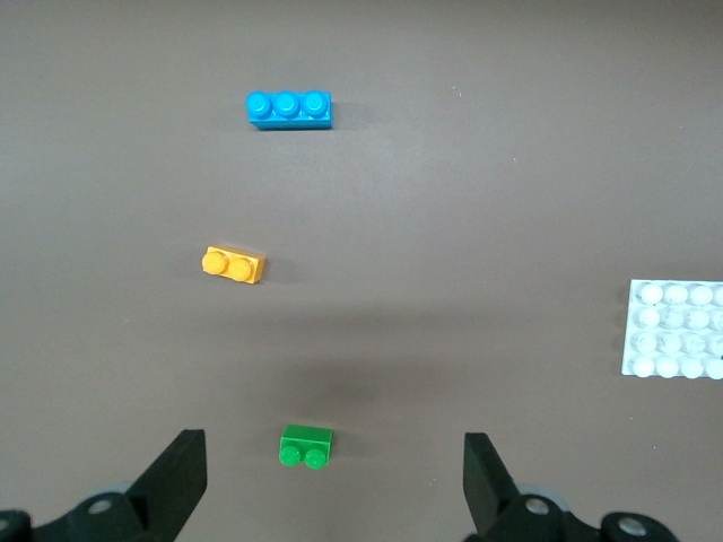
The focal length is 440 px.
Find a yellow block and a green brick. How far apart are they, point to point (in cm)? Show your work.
Yellow block: pixel (234, 265), depth ~ 51.2 cm
Green brick: pixel (306, 446), depth ~ 54.5 cm
Offset across the image ~ 23.9 cm
Depth offset = 54.5 - 51.2 = 3.3 cm
Straight-line distance = sqrt(offset across the image**2 + depth offset**2) = sqrt(23.9**2 + 3.3**2) = 24.1 cm
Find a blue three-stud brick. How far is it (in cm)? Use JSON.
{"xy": [290, 110], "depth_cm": 48.7}
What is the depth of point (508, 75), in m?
0.53
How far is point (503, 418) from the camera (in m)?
0.58
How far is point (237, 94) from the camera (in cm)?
53.4
